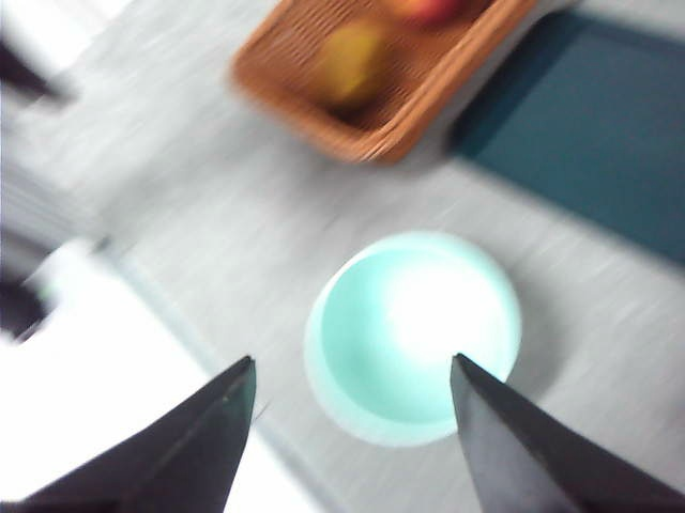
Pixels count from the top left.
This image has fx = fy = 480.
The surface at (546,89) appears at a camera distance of 36.7 centimetres.
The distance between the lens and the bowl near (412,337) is 33.1 centimetres.
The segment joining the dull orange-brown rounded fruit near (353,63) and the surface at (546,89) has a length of 14.8 centimetres.
